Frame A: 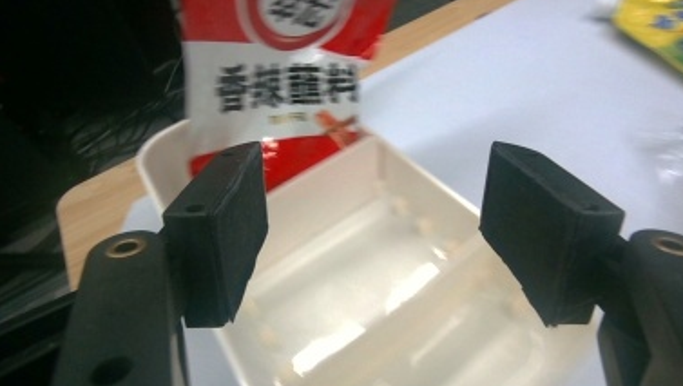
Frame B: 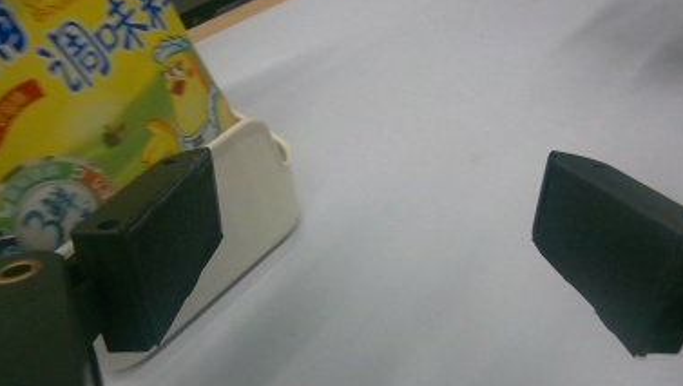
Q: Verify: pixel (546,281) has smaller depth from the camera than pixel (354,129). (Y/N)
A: Y.
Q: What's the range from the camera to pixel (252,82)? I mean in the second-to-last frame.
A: Roughly 22.5cm.
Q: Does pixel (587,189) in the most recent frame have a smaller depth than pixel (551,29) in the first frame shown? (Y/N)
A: Y.
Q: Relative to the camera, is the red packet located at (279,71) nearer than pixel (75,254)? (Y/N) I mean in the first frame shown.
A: Y.
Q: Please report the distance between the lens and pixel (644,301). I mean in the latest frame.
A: Roughly 6.9cm.
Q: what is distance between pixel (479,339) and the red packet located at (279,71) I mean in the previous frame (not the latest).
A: Roughly 19.3cm.
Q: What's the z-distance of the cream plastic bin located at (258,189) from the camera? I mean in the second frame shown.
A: Roughly 19.9cm.
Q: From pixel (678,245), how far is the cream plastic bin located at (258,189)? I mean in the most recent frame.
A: Roughly 16.7cm.
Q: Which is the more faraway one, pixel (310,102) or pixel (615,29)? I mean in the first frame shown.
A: Pixel (615,29).
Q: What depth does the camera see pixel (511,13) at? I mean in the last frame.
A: Roughly 38.4cm.
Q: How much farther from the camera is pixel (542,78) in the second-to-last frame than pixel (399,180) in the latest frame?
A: 12.4cm.
